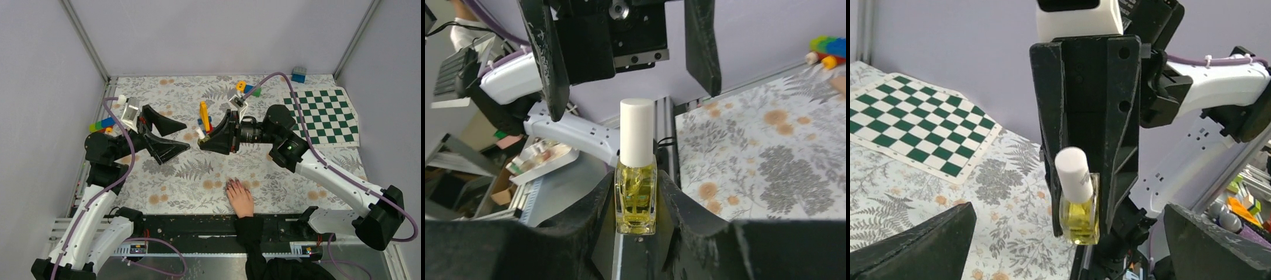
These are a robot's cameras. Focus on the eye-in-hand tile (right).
Query: Is the breadth of the bottle seen at (1079, 208) smaller than 0.96 centimeters?
A: Yes
B: No
Result: B
Query: Where along the depth axis is the bottle seen at (1079, 208), counting from the camera?
A: 18 centimeters
B: 12 centimeters
C: 6 centimeters
D: 9 centimeters
Result: A
